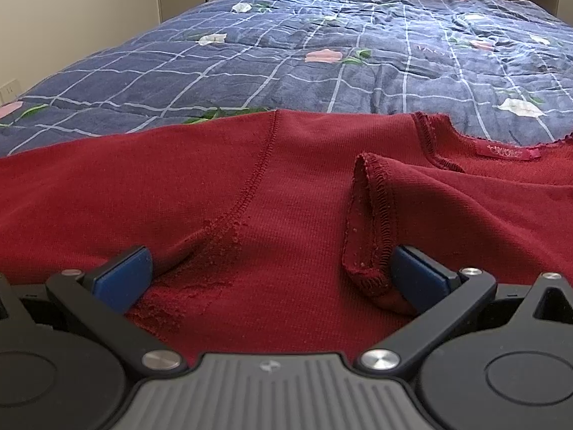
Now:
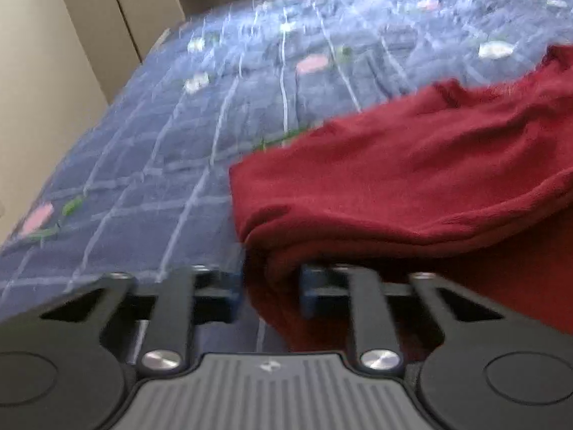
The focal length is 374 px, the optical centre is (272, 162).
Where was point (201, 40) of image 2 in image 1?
[249, 5]
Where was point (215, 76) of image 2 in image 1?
[232, 39]
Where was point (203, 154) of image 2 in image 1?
[160, 104]
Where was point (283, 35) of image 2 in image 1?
[321, 23]
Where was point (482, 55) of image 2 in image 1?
[503, 108]
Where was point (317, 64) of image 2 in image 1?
[327, 58]
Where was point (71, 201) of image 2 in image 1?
[36, 107]
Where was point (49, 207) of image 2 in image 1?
[19, 106]
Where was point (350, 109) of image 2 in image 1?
[319, 108]
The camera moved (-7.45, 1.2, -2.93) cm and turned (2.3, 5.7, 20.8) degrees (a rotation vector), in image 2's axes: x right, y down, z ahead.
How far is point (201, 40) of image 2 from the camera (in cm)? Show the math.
Match in image 1: (249, 5)
Lens distortion: too large to triangulate
Depth by eye: about 74.1 cm
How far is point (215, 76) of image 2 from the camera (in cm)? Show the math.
Match in image 1: (232, 39)
Lens distortion: too large to triangulate
Depth by eye: about 50.6 cm
